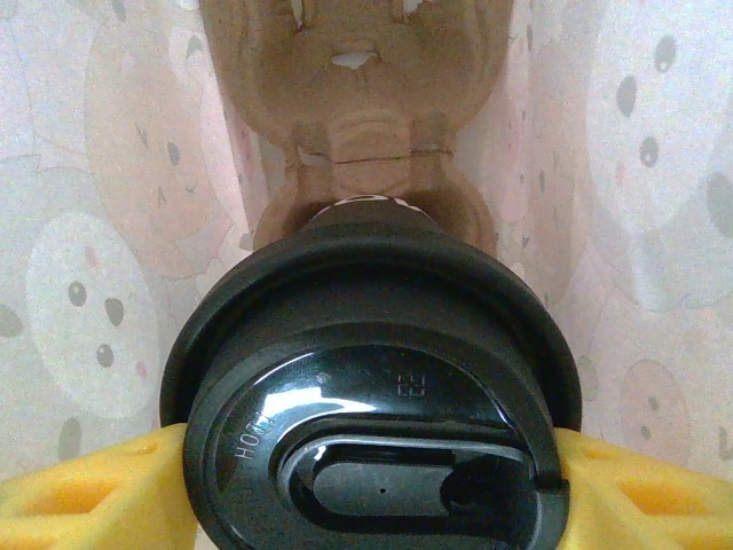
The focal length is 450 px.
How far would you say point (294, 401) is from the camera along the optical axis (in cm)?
7.3

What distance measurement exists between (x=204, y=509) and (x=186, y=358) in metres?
0.03

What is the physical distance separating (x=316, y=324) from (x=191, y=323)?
2.8 cm

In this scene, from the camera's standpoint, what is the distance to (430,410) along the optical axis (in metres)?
0.07

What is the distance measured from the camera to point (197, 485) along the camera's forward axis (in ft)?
0.26

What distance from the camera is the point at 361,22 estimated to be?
13.3cm

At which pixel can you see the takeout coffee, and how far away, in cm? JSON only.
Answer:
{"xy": [367, 390], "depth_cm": 7.3}

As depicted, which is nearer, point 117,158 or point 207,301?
point 207,301

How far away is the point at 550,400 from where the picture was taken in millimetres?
93

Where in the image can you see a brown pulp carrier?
(367, 126)

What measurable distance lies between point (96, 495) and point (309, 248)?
0.171ft

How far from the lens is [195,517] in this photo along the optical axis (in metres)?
0.09

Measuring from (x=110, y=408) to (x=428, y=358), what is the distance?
73 millimetres

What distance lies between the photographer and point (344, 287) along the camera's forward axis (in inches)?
3.08

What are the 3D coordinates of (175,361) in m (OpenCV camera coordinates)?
(-0.036, 0.016, 0.086)

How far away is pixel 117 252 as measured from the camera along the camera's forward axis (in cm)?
10.3

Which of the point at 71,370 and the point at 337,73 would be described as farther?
the point at 337,73

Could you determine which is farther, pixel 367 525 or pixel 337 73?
pixel 337 73

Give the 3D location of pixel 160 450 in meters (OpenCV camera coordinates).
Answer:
(-0.036, 0.030, 0.079)
